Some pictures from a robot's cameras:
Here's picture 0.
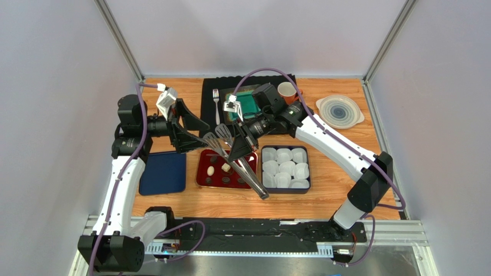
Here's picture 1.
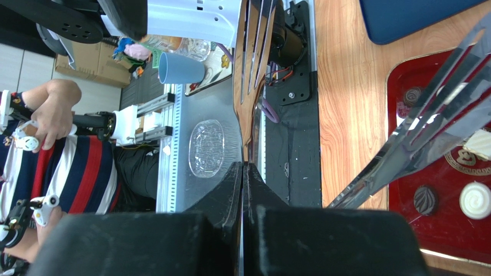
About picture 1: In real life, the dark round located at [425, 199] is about 3.6 cm long.
